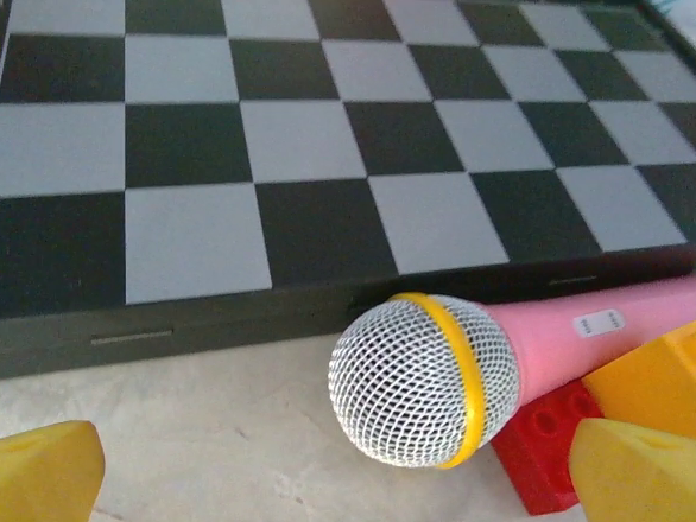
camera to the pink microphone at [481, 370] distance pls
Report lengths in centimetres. 12.3 cm
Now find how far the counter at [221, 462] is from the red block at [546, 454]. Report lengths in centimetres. 10.3 cm
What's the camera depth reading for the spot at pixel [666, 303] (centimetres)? 18.1 cm
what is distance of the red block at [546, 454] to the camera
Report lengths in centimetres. 14.7 cm
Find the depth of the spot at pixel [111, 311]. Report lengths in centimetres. 12.2 cm
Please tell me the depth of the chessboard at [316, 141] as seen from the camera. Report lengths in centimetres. 17.0 cm
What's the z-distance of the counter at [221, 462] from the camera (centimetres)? 14.4 cm
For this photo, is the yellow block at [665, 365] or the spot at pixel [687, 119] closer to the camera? The yellow block at [665, 365]
